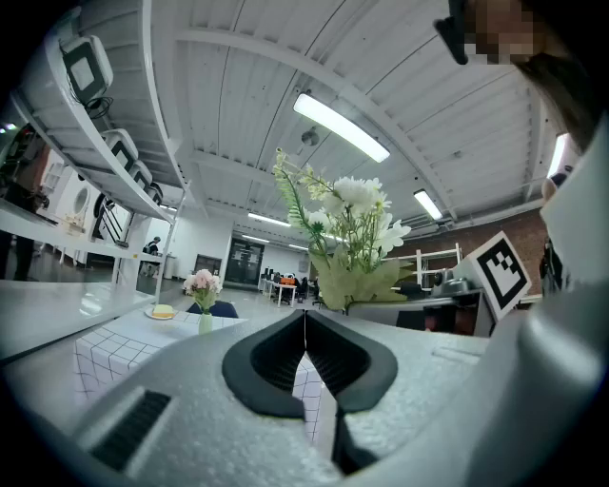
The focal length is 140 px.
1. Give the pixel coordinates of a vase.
205,321
